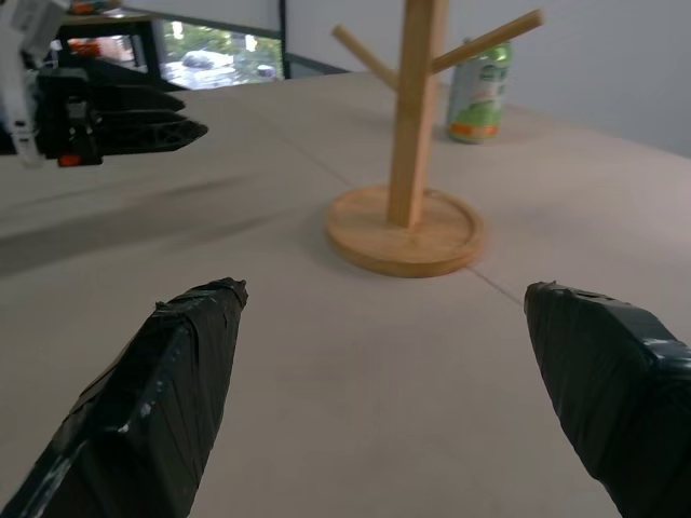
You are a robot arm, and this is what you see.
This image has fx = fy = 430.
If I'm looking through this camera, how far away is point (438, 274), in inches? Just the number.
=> 11.4
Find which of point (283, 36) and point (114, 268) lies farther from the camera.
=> point (283, 36)
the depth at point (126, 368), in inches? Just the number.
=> 2.4
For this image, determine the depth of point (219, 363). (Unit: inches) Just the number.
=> 3.3
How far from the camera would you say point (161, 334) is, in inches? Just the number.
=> 2.7
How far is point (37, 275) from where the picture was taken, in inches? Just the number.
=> 11.1
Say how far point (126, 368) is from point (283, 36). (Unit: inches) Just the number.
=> 55.9
